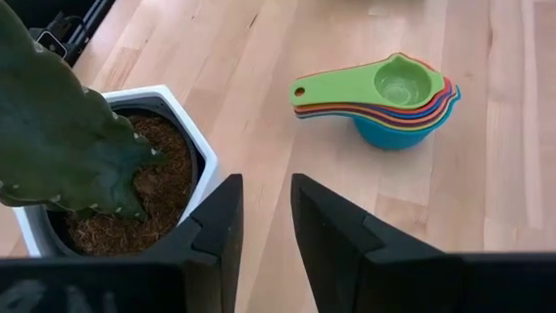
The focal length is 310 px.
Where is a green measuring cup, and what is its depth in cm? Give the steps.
Position in the image: (395, 82)
Endpoints: (301, 77), (443, 82)
Size in the image = √((443 − 301)² + (82 − 77)²) = 142 px
Real size ≈ 12.2 cm
Depth = focal length × real size ÷ size in the image = 310 × 12.2 ÷ 142 = 26.6 cm
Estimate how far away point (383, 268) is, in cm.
5.2
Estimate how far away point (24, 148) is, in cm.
11.2
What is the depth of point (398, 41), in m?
0.39
